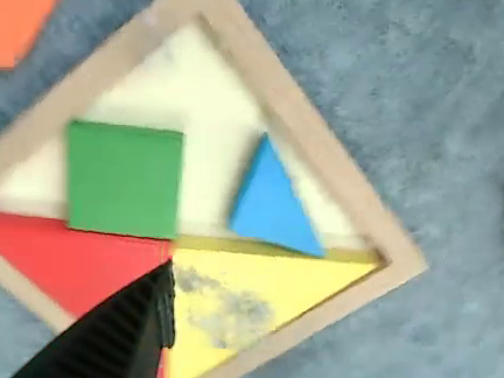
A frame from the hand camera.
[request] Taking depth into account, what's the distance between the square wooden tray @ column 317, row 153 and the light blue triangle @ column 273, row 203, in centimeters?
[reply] Around 2.1 cm
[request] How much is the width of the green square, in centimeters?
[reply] Around 3.6 cm
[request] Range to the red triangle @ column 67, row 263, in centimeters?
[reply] Around 17.9 cm
